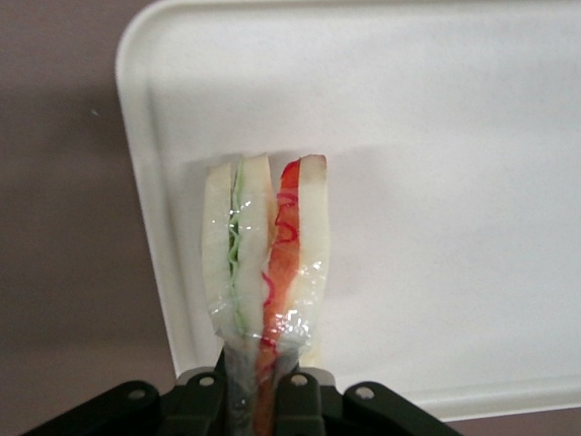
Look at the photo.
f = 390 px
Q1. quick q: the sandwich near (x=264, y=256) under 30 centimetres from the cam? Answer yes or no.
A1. Yes

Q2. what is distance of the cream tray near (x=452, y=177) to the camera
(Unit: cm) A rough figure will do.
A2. 22 centimetres

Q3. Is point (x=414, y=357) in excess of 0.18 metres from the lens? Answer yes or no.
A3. Yes

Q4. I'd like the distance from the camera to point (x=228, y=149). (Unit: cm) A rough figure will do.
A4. 20 centimetres

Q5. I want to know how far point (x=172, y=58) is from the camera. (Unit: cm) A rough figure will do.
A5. 19 centimetres

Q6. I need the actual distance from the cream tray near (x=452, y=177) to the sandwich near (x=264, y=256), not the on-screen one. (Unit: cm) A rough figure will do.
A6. 13 centimetres

